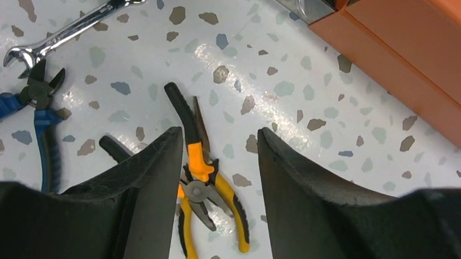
How far do the arm's fingertips sit from the blue-handled pliers seen at (35,95)? Use cm. No need to be exact. Format: JSON
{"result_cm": 20}

How far do the arm's fingertips sit from the spanner seen at (30,54)? Use cm. No need to be exact. Format: JSON
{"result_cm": 23}

How far do the arm's fingertips sit from the orange-and-black pliers seen at (202,170)? Use cm. No need to be exact. Format: JSON
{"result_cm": 14}

